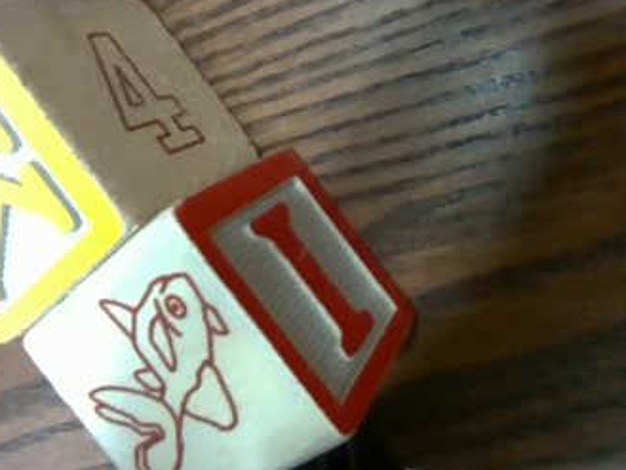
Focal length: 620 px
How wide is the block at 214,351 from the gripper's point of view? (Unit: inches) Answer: Approx. 1.6 inches
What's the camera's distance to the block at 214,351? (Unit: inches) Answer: Approx. 2.6 inches
